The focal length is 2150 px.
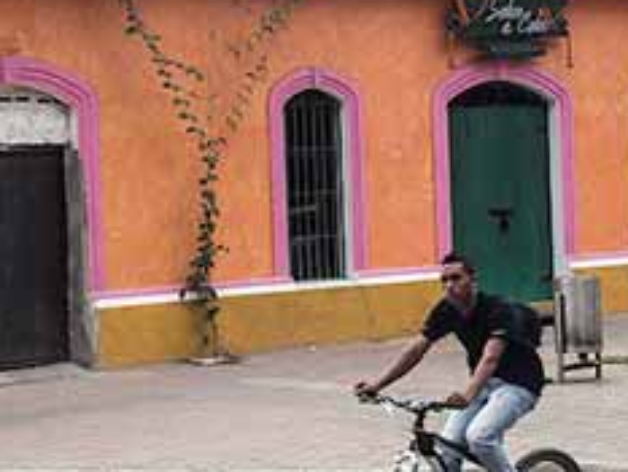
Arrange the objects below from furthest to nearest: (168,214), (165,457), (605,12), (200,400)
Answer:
(605,12), (168,214), (200,400), (165,457)

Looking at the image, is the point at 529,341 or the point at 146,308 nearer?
the point at 529,341

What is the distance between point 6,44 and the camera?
68.0ft

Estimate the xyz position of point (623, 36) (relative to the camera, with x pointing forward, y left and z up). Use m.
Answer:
(26.73, -3.87, 2.49)

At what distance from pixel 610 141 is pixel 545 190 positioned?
1.18 metres

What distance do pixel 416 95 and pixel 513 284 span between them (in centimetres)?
279

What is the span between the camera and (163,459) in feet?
50.0

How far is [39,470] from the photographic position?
15.0m

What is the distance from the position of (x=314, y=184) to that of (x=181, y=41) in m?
2.33

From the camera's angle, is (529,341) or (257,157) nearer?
(529,341)

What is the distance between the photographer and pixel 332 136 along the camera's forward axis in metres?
23.8

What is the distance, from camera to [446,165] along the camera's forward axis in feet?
81.0

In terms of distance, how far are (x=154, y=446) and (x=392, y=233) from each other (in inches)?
337

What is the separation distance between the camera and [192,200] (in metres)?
22.2

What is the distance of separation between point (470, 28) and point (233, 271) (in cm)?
436

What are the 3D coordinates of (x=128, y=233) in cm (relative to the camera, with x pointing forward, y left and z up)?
(2158, 186, 3)

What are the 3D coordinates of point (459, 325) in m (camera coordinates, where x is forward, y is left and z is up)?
(10.49, -0.71, -0.43)

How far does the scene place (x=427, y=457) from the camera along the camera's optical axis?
33.9 ft

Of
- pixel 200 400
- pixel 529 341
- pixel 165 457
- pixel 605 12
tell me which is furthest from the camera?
pixel 605 12

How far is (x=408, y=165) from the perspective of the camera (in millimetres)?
24269

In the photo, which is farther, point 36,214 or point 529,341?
point 36,214

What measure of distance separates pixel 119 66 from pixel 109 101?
39 centimetres

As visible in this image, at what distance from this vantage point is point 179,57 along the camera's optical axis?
22.2 m
